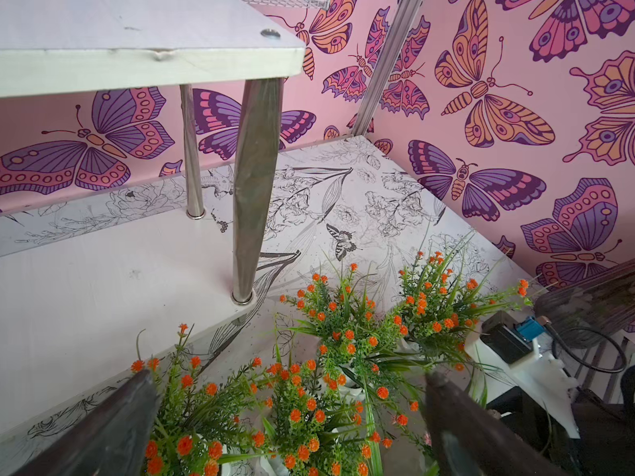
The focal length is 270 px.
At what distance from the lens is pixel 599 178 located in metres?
0.564

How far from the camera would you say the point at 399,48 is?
0.739m

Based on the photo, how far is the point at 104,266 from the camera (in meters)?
0.331

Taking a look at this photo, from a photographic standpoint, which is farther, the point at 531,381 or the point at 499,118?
the point at 499,118

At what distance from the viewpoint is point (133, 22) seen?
125 mm

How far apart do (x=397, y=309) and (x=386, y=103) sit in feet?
2.264

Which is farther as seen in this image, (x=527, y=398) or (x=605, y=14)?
(x=605, y=14)

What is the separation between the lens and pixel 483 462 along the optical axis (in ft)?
0.246

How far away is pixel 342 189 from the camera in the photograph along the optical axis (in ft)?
2.238

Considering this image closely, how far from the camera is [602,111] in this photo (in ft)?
1.746

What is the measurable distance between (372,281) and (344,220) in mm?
150

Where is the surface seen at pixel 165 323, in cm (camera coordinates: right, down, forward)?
(-18.4, 9.6, 31.1)

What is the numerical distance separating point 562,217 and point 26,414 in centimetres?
89.7

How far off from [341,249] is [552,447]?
1.209 feet

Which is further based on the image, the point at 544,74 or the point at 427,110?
the point at 427,110

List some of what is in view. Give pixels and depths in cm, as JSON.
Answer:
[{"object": "dark vase", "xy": [607, 297], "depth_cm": 53.2}]

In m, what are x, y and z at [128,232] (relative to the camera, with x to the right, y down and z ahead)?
(-0.277, -0.008, 0.371)

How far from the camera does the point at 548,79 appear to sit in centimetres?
56.6
